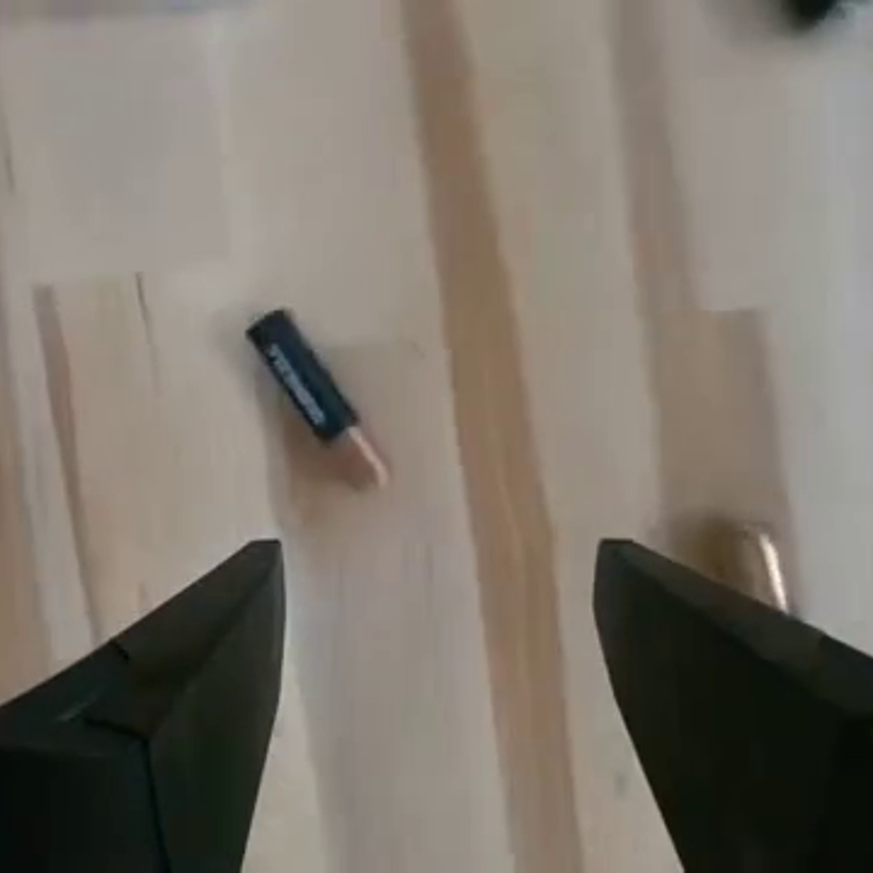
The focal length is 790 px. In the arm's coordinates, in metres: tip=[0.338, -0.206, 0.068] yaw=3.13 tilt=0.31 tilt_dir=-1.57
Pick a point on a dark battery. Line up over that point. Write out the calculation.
Dark battery: pixel (316, 398)
Where the gripper would land: (424, 502)
Error right in the picture ≈ -0.024 m
Error up in the picture ≈ 0.024 m
Picture right, in the arm's axes = (cos(yaw), sin(yaw)) = (cos(3.13), sin(3.13)) = (-1.000, 0.012)
Picture up, in the arm's axes = (-sin(yaw), cos(yaw)) = (-0.012, -1.000)
Move = error right × picture right + error up × picture up = -0.024 × (-1.000, 0.012) + 0.024 × (-0.012, -1.000) = (0.024, -0.024) m
New position = tip + move = (0.338, -0.206) + (0.024, -0.024) = (0.362, -0.230) m
Length of the move = √(0.024² + (-0.024)²) = 0.034 m
Lined up already (within 0.02 m)? 0.034 ≥ 0.02, so no
